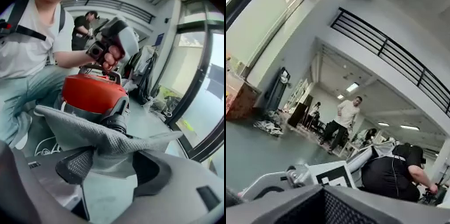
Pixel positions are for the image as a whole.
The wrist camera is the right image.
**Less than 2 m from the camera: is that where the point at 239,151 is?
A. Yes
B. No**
A.

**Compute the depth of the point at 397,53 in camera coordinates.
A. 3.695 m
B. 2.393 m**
A.

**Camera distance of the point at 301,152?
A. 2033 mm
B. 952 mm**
A.

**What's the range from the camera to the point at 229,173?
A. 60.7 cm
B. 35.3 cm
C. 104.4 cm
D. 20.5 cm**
A.

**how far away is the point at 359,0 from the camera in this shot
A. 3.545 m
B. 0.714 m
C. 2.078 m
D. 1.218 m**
A.

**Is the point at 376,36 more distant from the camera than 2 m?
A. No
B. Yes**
B.

